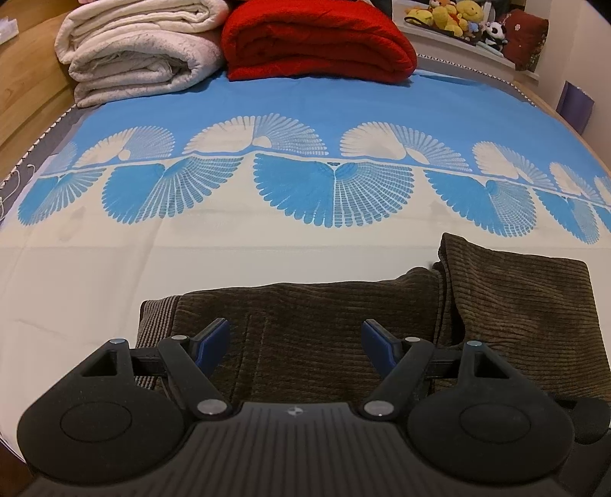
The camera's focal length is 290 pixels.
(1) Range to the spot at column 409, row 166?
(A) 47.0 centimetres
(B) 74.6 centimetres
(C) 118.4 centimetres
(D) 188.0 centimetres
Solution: A
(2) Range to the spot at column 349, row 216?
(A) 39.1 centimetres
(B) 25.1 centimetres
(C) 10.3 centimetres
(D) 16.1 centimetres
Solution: A
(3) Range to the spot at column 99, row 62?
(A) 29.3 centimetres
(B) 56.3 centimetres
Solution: B
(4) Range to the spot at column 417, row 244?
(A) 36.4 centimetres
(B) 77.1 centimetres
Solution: A
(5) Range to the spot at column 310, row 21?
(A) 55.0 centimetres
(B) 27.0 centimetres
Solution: A
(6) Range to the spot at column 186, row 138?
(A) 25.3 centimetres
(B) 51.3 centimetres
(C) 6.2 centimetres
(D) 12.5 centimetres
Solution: B
